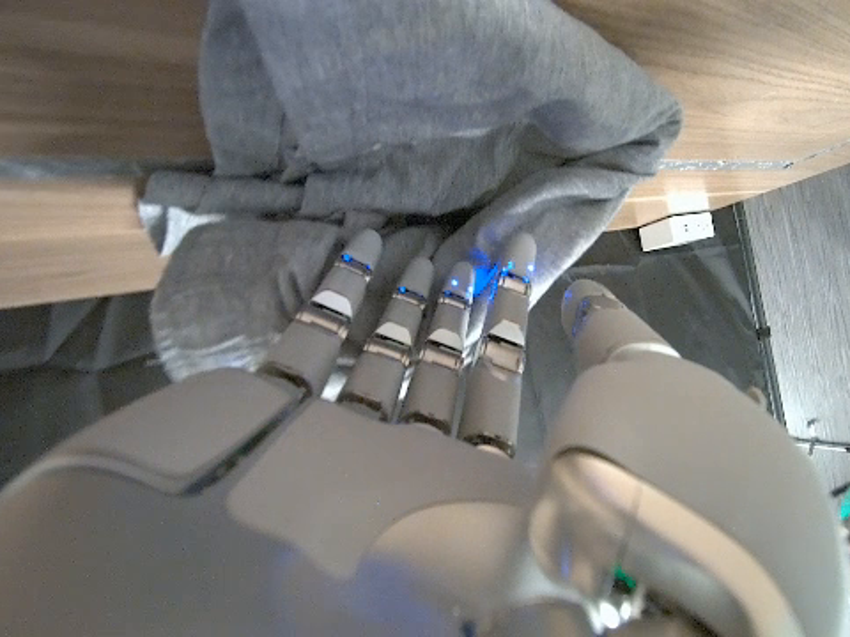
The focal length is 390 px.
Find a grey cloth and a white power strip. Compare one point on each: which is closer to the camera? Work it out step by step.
Grey cloth: pixel (443, 122), depth ≈ 13.3 cm
White power strip: pixel (684, 229), depth ≈ 74.3 cm
Depths: 13.3 < 74.3
Closer: grey cloth
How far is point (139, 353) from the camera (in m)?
0.370
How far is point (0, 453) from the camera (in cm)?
32.2
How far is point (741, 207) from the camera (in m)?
0.977
